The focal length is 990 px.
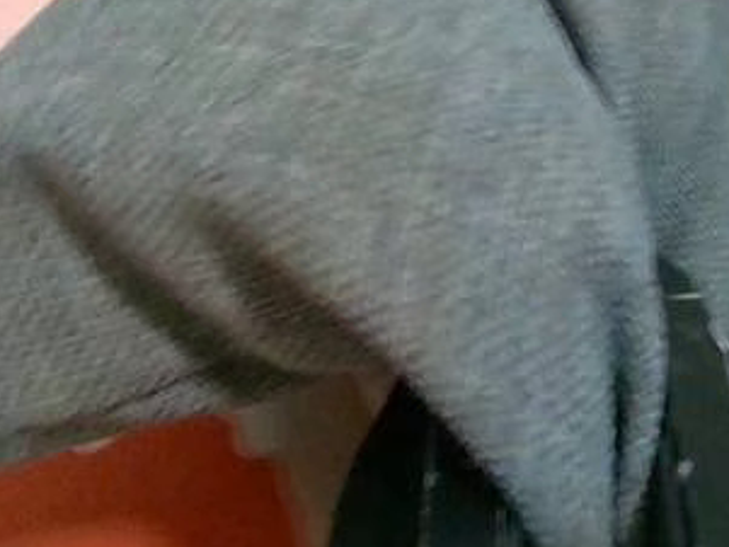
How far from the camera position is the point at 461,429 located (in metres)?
0.067

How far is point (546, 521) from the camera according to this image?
0.068 meters

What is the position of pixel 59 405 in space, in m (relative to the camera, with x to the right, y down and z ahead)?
(-0.025, 0.011, 0.088)

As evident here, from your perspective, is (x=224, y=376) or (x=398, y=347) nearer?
(x=398, y=347)

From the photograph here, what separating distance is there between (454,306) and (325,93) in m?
0.019

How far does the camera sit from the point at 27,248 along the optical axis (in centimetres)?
8.4

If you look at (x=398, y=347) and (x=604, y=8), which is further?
(x=604, y=8)

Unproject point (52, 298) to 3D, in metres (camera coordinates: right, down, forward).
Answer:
(-0.025, 0.002, 0.085)

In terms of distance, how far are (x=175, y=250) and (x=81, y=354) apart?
1.6 centimetres

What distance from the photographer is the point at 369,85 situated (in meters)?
0.073

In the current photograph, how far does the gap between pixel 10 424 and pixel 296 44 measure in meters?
0.041

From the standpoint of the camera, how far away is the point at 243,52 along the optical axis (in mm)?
77

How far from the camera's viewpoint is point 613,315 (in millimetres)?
72

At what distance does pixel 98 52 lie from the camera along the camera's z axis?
8.3 centimetres

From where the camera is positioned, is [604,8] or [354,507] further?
[604,8]

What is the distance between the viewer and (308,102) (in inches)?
2.88

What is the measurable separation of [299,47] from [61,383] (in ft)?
0.114

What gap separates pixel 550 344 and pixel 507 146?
14 mm

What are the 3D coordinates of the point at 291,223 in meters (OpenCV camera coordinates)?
(-0.005, -0.004, 0.070)

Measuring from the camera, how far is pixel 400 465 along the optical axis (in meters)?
0.073

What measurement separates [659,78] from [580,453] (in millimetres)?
45
